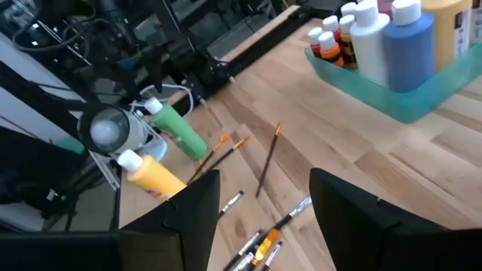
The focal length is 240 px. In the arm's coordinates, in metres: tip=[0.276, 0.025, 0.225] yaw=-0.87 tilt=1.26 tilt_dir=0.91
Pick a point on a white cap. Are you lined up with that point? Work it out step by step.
White cap: at (129, 160)
Where the gripper would land if lowered straight down: below the picture
Gap right in the picture ≈ -0.256 m
Gap up in the picture ≈ 0.177 m
Picture right, in the arm's axes = (cos(yaw), sin(yaw)) = (cos(-0.87), sin(-0.87)) = (0.645, -0.764)
Picture up, in the arm's axes = (-sin(yaw), cos(yaw)) = (0.764, 0.645)
Move = gap right · picture right + gap up · picture up = -0.256 · (0.645, -0.764) + 0.177 · (0.764, 0.645) = (-0.030, 0.310) m
Goal = tip + move = (0.276, 0.025) + (-0.030, 0.310) = (0.246, 0.335) m
Length of the move = √((-0.030)² + 0.310²) = 0.311 m
Lined up (within 0.02 m)? 0.311 ≥ 0.02, so no
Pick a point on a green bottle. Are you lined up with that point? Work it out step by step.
Green bottle: at (168, 120)
Where the gripper would land if lowered straight down: below the picture
Gap right in the picture ≈ -0.253 m
Gap up in the picture ≈ 0.308 m
Picture right, in the arm's axes = (cos(yaw), sin(yaw)) = (cos(-0.87), sin(-0.87)) = (0.645, -0.764)
Picture up, in the arm's axes = (-sin(yaw), cos(yaw)) = (0.764, 0.645)
Move = gap right · picture right + gap up · picture up = -0.253 · (0.645, -0.764) + 0.308 · (0.764, 0.645) = (0.072, 0.392) m
Goal = tip + move = (0.276, 0.025) + (0.072, 0.392) = (0.348, 0.417) m
Length of the move = √(0.072² + 0.392²) = 0.399 m
Lined up (within 0.02 m)? 0.399 ≥ 0.02, so no
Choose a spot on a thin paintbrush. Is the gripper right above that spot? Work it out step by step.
Thin paintbrush: at (280, 123)
Where the gripper would land if lowered straight down: below the picture
Gap right in the picture ≈ -0.071 m
Gap up in the picture ≈ 0.314 m
Picture right, in the arm's axes = (cos(yaw), sin(yaw)) = (cos(-0.87), sin(-0.87)) = (0.645, -0.764)
Picture up, in the arm's axes = (-sin(yaw), cos(yaw)) = (0.764, 0.645)
Move = gap right · picture right + gap up · picture up = -0.071 · (0.645, -0.764) + 0.314 · (0.764, 0.645) = (0.194, 0.257) m
Goal = tip + move = (0.276, 0.025) + (0.194, 0.257) = (0.470, 0.282) m
Length of the move = √(0.194² + 0.257²) = 0.322 m
Lined up (within 0.02 m)? 0.322 ≥ 0.02, so no
